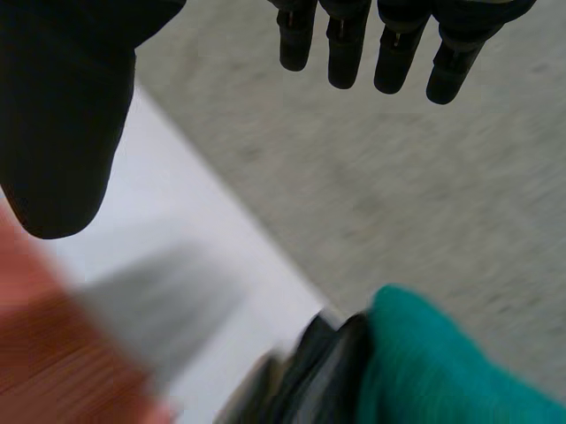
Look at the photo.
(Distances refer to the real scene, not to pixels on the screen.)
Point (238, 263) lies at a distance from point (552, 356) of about 480mm.
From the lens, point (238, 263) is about 444mm away.
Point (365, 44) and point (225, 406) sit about 482mm from each other.
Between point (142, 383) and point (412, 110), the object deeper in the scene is point (412, 110).
